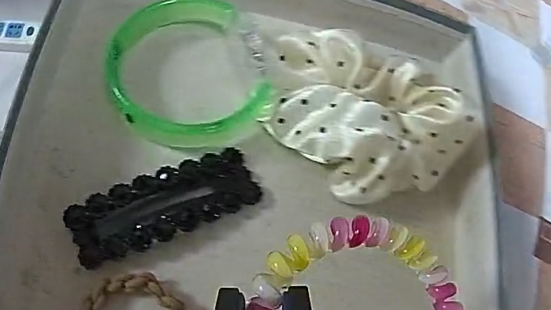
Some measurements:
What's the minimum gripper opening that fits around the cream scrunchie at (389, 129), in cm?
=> roughly 9.5 centimetres
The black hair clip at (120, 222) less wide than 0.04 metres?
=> yes
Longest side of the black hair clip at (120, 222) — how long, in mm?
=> About 79 millimetres.
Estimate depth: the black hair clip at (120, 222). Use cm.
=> It's roughly 18.6 centimetres from the lens.
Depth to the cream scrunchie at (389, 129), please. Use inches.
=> The camera is 7.9 inches from the cream scrunchie at (389, 129).
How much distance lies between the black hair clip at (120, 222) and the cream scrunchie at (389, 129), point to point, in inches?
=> Roughly 4.6 inches.
